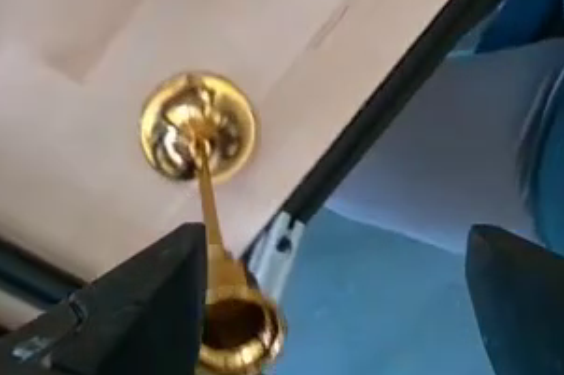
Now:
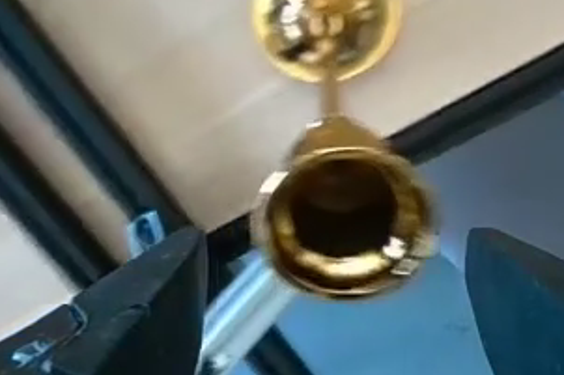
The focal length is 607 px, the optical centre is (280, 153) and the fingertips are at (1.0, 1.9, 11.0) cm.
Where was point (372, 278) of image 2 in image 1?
[259, 360]
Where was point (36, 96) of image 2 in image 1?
[3, 285]
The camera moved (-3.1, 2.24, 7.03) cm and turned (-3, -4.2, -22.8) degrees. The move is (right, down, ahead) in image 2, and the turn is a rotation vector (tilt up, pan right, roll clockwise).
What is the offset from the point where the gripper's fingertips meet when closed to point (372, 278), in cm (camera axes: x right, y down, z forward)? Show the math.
Same point in image 1: (259, 360)
Lens distortion: small
Corrected for the turn = (259, 360) rotated by (3, 4.2, 22.8) degrees = (231, 310)
Parallax in x = 231 − 372 = -141 px
Pixels from centre = 231 − 280 = -49 px
Depth = (focal length × move right − pixels from centre × move ahead) / parallax = (607 × (-3.1) − (-49) × 7.03) / (-141) = (-1881.7 − (-344.47)) / (-141) = -1537.23 / (-141) = 10.9 cm
Right of the camera = (x − centre x) × depth / focal length = (372 − 280) × 10.9 / 607 = 1.7 cm
Down from the camera = (y − centre y) × depth / focal length = (278 − 153) × 10.9 / 607 = 2.2 cm
Offset = (right, down, depth) − fingertips = (1.7, 2.2, 10.9) − (1.0, 1.9, 11.0) = (0.7, 0.3, -0.1) cm
If I closed now, would that point be between the fingertips? yes
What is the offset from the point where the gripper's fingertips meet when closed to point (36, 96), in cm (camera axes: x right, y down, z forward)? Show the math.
Same point in image 1: (3, 285)
Lens distortion: small
Corrected for the turn = (3, 285) rotated by (3, 4.2, 22.8) degrees = (33, 145)
Parallax in y = 145 − 96 = 49 px
Pixels from centre = 145 − 153 = -8 px
Depth = (focal length × move down − pixels from centre × move ahead) / parallax = (607 × 2.24 − (-8) × 7.03) / 49 = (1359.68 − (-56.24)) / 49 = 1415.92 / 49 = 28.9 cm
Right of the camera = (x − centre x) × depth / focal length = (36 − 280) × 28.9 / 607 = -11.6 cm
Down from the camera = (y − centre y) × depth / focal length = (96 − 153) × 28.9 / 607 = -2.7 cm
Offset = (right, down, depth) − fingertips = (-11.6, -2.7, 28.9) − (1.0, 1.9, 11.0) = (-12.6, -4.6, 17.9) cm
If I closed now, would that point be between the fingertips? no
